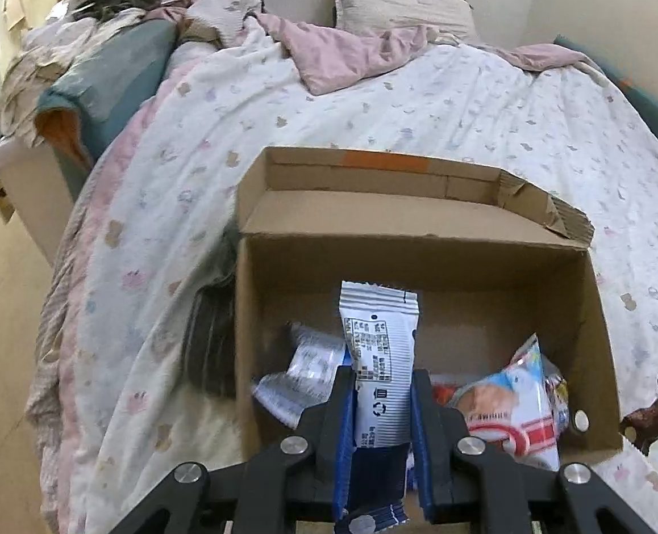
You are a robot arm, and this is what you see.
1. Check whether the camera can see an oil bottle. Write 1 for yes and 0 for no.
0
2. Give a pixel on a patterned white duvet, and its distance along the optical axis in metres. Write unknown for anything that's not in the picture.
492,97, 0.666m
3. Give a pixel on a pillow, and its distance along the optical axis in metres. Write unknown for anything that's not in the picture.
401,6, 1.094m
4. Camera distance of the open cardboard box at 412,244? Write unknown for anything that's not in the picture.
0.230m.
